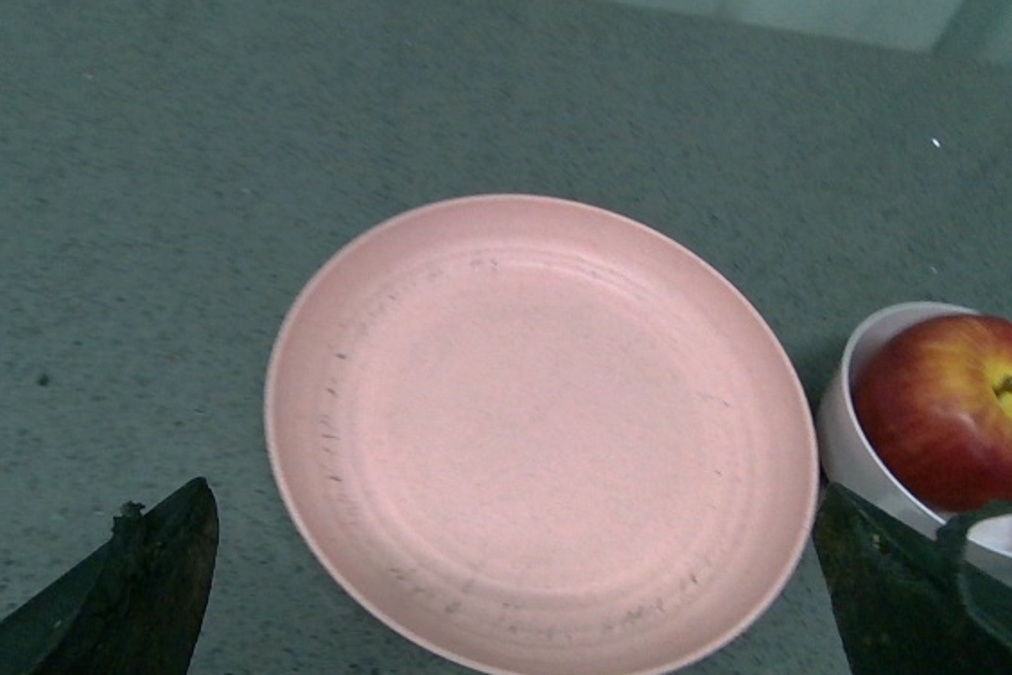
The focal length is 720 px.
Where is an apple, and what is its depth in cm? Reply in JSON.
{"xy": [937, 392], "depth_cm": 26.6}
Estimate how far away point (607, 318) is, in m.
0.344
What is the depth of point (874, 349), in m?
0.308
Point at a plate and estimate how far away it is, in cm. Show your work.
Location: (542, 438)
Edge pixels: (268, 440), (813, 440)
Size in the image = 813 - 268 = 545 px
True size ≈ 21.8 cm
Depth = focal length * true size / size in the image = 720 * 21.8 / 545 = 28.8 cm
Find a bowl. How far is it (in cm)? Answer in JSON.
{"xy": [849, 460], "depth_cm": 28.8}
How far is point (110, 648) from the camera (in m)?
0.073
